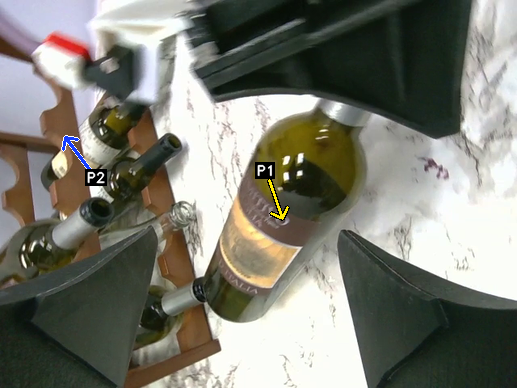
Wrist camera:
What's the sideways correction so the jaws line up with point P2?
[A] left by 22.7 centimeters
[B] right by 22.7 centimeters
A
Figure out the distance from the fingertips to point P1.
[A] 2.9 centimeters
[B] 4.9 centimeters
B
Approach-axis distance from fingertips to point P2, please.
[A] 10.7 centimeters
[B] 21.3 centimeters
B
